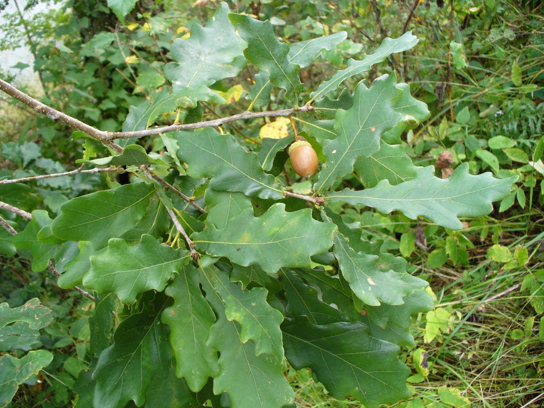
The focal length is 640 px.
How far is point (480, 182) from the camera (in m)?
0.386
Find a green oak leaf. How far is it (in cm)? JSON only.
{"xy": [434, 195], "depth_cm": 39.2}
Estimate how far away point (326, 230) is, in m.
0.364
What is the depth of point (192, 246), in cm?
40.3
